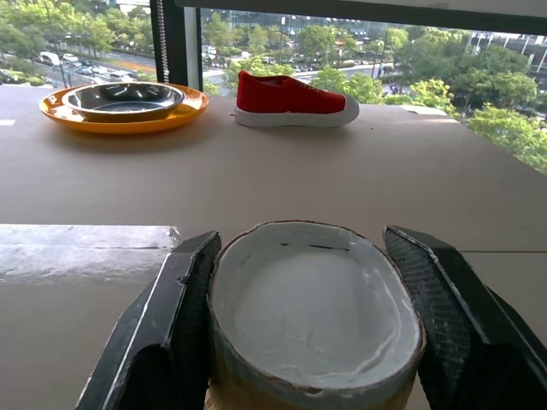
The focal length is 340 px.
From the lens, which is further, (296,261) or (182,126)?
(182,126)

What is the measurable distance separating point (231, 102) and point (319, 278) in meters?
0.48

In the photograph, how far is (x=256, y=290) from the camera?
80 mm

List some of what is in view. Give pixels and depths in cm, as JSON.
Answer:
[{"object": "yellow plate", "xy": [125, 126], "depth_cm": 37.7}, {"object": "red shoe", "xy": [294, 101], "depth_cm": 46.6}, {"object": "upside-down paper cup", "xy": [312, 312], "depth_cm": 7.7}]

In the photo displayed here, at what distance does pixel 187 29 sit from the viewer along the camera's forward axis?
2.380 feet

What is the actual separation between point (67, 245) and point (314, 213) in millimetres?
167

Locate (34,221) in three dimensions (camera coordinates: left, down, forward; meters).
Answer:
(0.159, 0.012, 0.233)

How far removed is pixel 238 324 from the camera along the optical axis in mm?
71

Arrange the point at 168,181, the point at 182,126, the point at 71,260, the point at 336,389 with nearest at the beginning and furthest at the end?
the point at 336,389, the point at 71,260, the point at 168,181, the point at 182,126

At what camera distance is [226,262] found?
83 millimetres

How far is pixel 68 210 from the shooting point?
0.807 ft

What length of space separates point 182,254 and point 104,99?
1.520 ft

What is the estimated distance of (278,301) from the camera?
79 mm

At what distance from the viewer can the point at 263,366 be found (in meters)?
0.06

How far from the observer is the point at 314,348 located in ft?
0.23

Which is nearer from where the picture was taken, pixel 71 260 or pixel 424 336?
pixel 424 336

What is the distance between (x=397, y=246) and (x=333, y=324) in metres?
0.03

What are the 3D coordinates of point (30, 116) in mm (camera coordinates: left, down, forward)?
(285, -105, 412)
